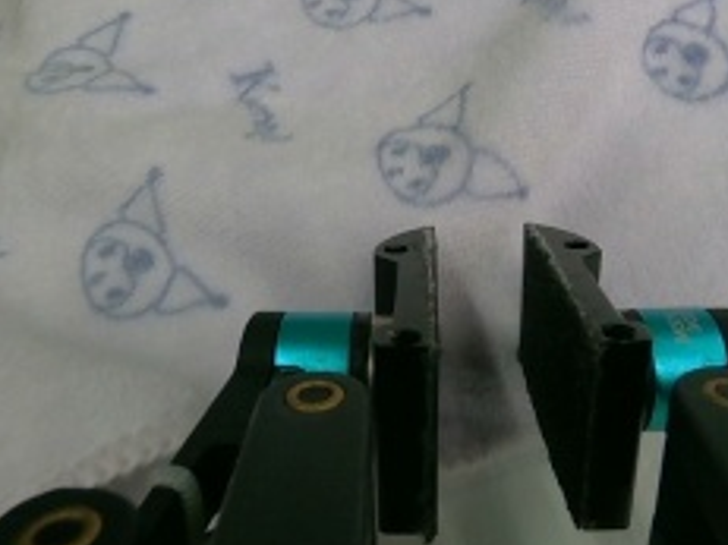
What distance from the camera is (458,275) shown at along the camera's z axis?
0.334 feet

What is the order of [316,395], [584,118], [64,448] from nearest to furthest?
[316,395], [64,448], [584,118]

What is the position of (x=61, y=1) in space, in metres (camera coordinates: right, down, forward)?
(-0.067, -0.060, 0.154)

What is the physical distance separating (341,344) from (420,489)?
0.74 inches

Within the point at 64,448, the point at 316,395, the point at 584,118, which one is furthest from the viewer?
the point at 584,118

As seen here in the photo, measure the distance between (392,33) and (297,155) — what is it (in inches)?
1.35

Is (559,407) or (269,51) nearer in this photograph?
(559,407)

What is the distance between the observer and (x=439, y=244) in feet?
0.35

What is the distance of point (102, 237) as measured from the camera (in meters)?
0.13

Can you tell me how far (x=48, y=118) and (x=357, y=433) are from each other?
0.359 ft

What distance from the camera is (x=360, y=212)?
122mm

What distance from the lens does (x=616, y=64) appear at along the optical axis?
0.424 ft

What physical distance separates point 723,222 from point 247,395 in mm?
87

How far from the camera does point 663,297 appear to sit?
11.1 centimetres

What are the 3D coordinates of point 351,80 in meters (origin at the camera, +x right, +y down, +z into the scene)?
(-0.002, -0.038, 0.136)

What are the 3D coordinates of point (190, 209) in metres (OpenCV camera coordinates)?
(-0.031, -0.012, 0.127)

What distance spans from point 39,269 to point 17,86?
4.5 centimetres

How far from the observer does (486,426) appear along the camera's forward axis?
96 millimetres

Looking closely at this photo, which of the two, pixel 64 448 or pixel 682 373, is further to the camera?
pixel 64 448

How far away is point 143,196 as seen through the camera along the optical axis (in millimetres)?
129

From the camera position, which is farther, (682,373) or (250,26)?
(250,26)

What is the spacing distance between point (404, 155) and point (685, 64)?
58 mm

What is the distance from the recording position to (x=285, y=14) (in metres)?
0.14
